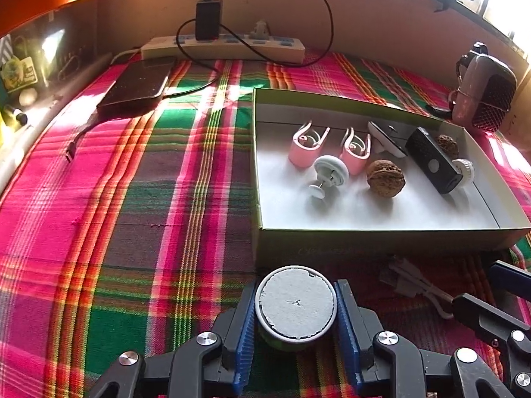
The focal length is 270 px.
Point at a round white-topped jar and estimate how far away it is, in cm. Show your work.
Pixel: (295, 303)
Opposite edges: (257, 319), (336, 293)
Size in the image = sqrt((336 - 257)^2 + (319 - 293)^2) = 83 px
Physical size ≈ 3.4 cm
Depth = focal length * physical size / size in the image = 270 * 3.4 / 83 = 11.1 cm
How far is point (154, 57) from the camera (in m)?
0.299
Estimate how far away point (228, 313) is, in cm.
9.4
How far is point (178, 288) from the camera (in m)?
0.128
